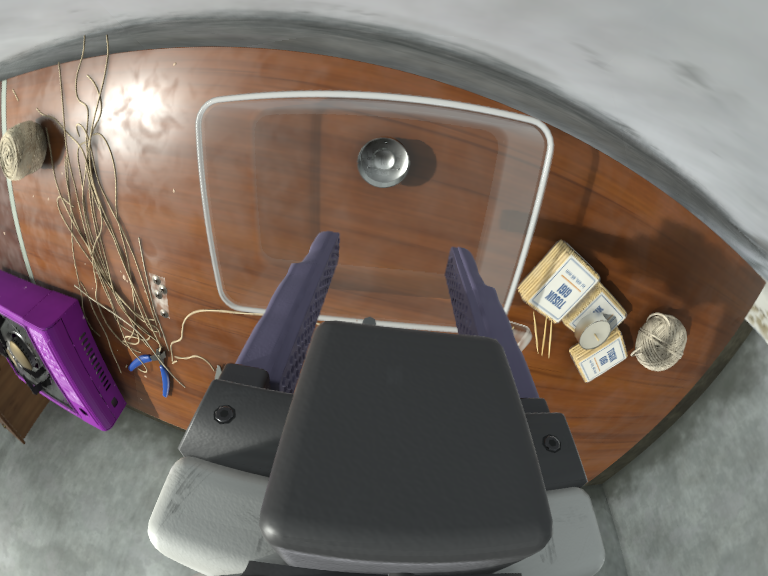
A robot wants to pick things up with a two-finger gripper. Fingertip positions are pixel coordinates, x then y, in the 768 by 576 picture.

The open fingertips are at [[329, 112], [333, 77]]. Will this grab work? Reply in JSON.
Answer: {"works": true}

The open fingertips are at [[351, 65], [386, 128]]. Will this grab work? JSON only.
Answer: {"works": true}

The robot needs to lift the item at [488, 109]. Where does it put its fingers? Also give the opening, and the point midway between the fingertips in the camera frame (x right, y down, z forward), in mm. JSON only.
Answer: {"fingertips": [[372, 116], [375, 76]], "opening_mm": 28, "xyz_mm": [-7, -124, 186]}

